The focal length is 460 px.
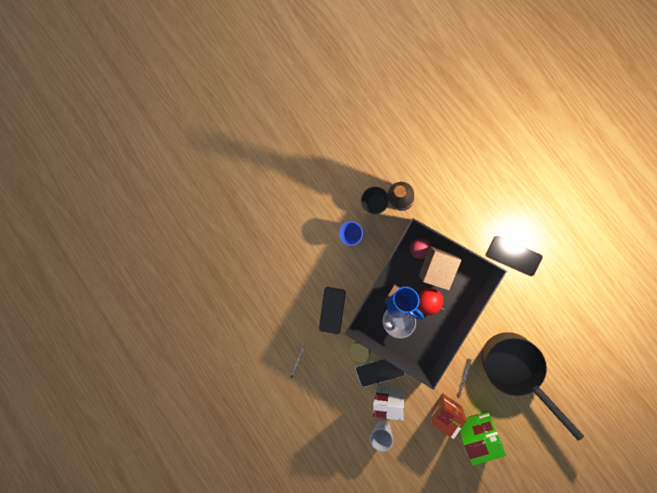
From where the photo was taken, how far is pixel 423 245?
1.446 metres

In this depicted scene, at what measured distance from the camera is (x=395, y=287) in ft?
4.801

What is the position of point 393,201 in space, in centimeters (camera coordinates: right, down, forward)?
(18.4, -12.9, 131.9)

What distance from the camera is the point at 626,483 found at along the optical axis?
1.427 metres

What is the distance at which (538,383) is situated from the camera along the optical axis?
54.46 inches

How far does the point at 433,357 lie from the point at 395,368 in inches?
4.97

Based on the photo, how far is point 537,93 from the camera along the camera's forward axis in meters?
1.439

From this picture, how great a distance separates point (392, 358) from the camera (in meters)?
1.411

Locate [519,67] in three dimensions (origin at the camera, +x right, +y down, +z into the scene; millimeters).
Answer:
(594, -555, 1445)

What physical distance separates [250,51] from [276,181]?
0.467 meters

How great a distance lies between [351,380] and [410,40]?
1136 millimetres

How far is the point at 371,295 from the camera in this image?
154.3 cm

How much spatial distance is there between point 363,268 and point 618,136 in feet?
2.831

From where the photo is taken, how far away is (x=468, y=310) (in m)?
1.490

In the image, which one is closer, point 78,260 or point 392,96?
point 392,96

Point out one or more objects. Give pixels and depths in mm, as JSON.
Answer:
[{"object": "cup", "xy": [375, 200], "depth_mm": 1531}, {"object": "bowl", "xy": [398, 325], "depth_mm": 1460}, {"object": "phone", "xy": [332, 310], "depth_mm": 1562}]
